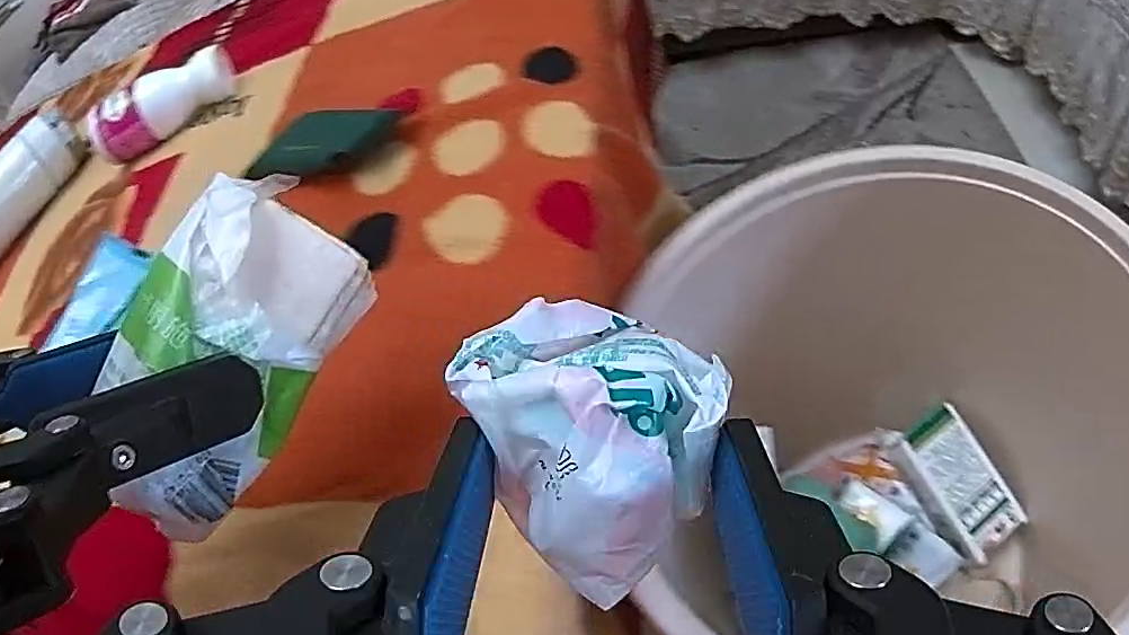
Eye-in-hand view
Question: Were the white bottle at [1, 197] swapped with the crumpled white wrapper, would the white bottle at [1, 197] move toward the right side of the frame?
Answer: yes

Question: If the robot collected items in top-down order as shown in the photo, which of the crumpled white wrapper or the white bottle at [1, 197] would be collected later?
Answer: the crumpled white wrapper

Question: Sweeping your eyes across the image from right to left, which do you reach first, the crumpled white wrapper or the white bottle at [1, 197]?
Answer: the crumpled white wrapper

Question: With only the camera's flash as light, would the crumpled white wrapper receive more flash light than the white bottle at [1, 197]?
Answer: yes

